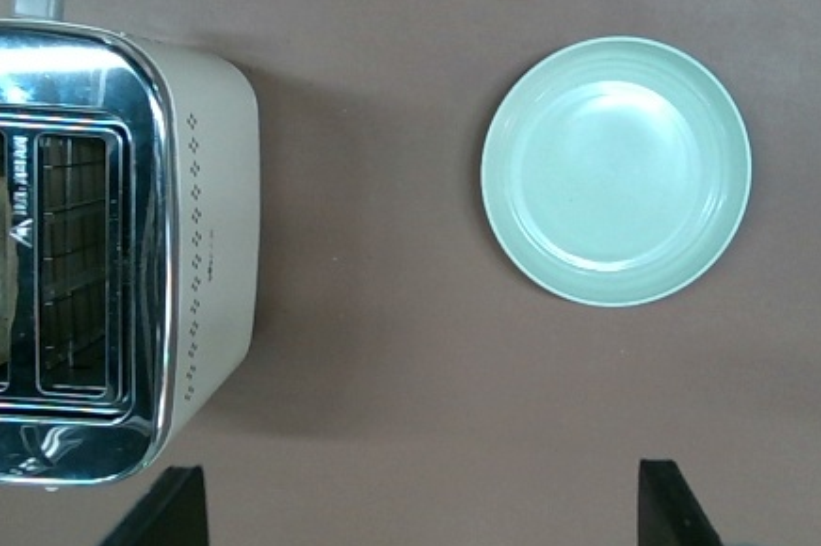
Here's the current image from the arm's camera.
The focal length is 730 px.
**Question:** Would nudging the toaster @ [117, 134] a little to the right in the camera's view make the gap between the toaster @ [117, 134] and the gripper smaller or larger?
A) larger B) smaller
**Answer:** B)

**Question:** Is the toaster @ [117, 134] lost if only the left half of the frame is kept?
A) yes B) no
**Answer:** B)

